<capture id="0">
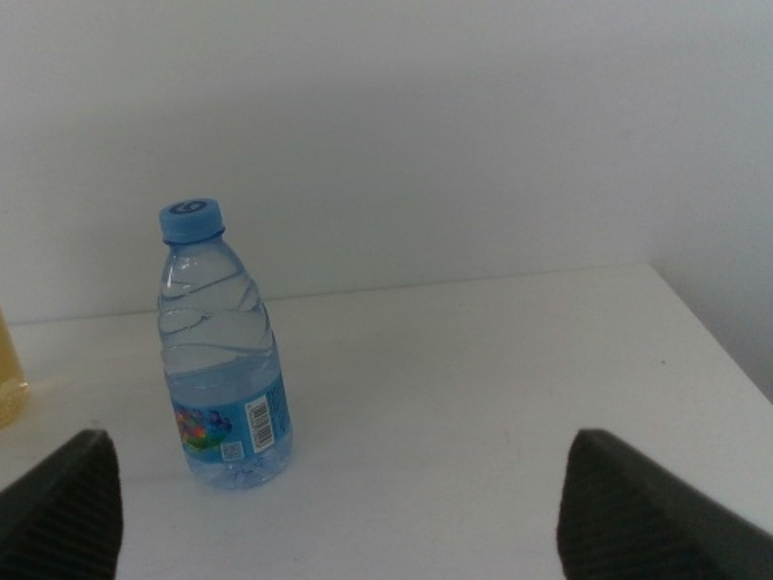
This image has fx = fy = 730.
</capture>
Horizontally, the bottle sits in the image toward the left.
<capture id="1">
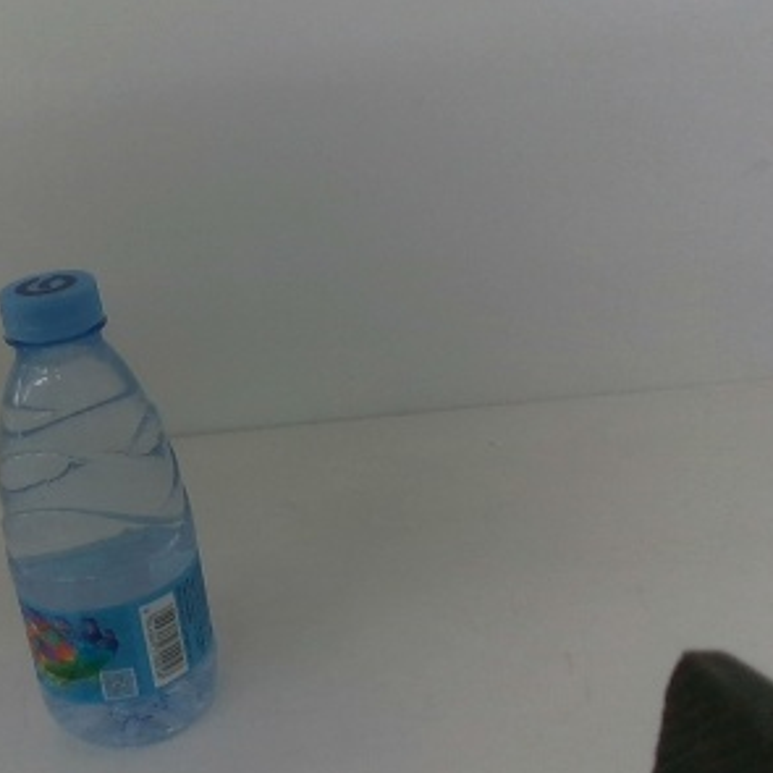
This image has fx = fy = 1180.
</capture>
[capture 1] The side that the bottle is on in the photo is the left.
